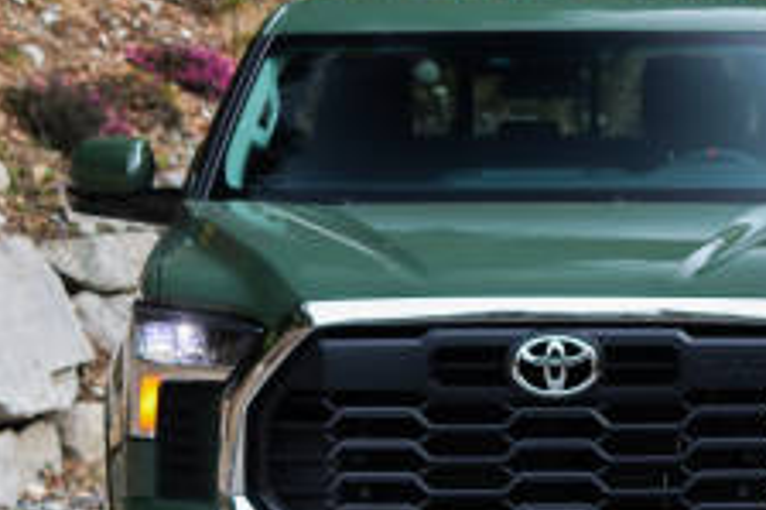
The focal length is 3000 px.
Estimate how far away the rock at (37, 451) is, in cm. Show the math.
Edges: (36, 421), (36, 482)
Actual span ≈ 26.9 cm
Span in pixels = 482 - 421 = 61 px
Distance = focal length * actual span / span in pixels = 3000 * 26.9 / 61 = 1323.0 cm
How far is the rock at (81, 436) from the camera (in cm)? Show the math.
Edges: (83, 400), (83, 463)
Actual span ≈ 28.4 cm
Span in pixels = 463 - 400 = 63 px
Distance = focal length * actual span / span in pixels = 3000 * 28.4 / 63 = 1352.4 cm
